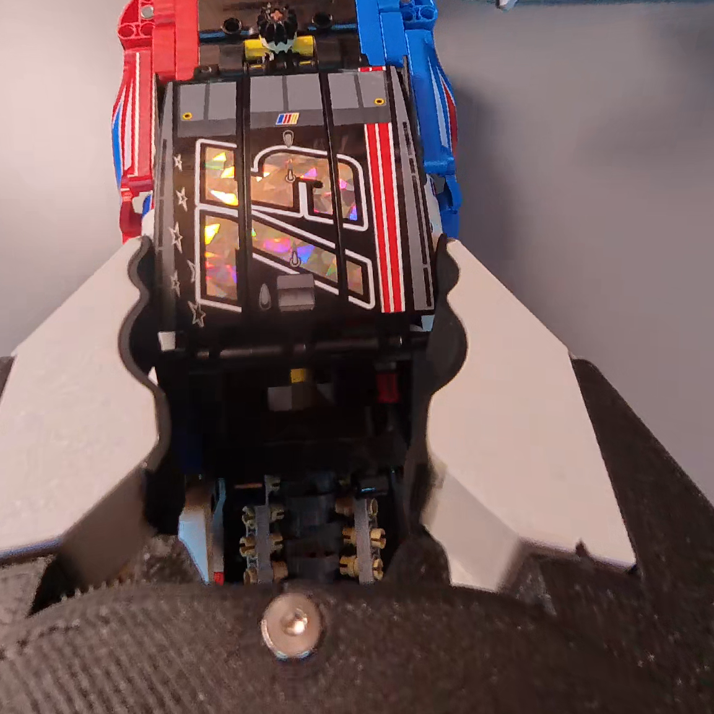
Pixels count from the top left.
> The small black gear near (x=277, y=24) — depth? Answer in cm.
15.1 cm.
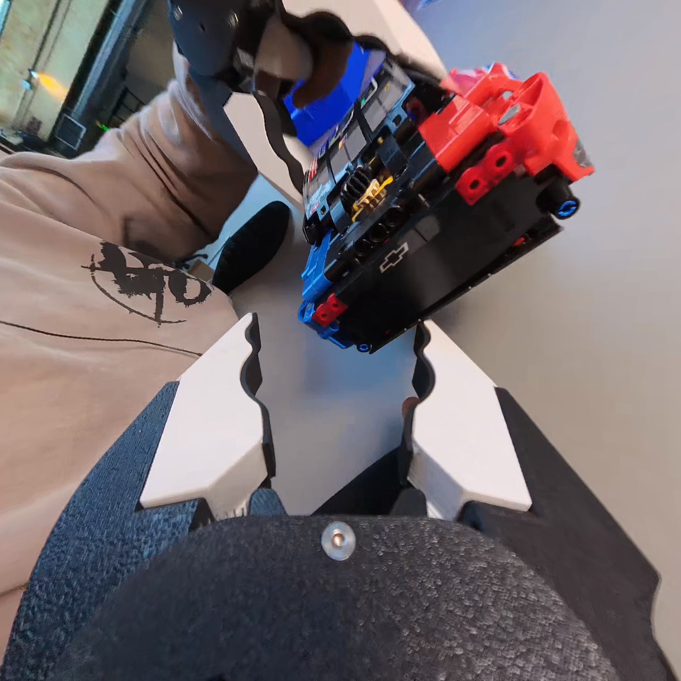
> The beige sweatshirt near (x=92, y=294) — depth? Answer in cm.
26.8 cm.
